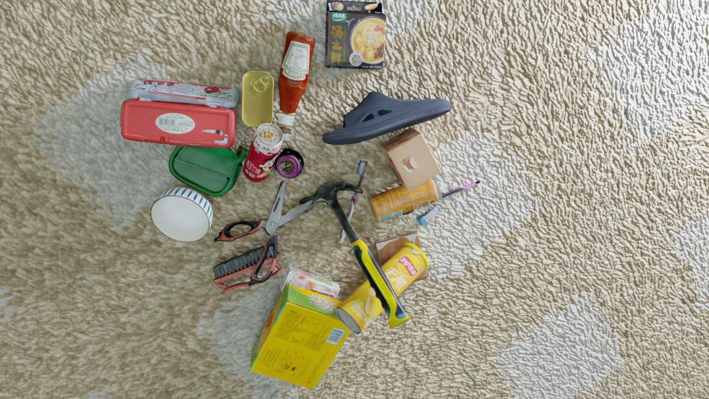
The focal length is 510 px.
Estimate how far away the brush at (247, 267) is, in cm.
106.7
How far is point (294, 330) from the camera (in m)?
1.057
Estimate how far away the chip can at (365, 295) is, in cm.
104.8
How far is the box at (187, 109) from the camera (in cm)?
94.1
